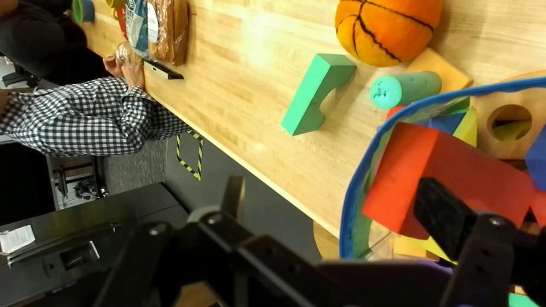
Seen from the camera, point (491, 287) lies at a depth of 7.6 cm.
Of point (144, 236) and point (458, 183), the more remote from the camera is point (458, 183).
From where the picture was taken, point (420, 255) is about 35.4 cm away.
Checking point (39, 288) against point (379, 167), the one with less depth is point (379, 167).
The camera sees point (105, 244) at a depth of 253.6 cm.
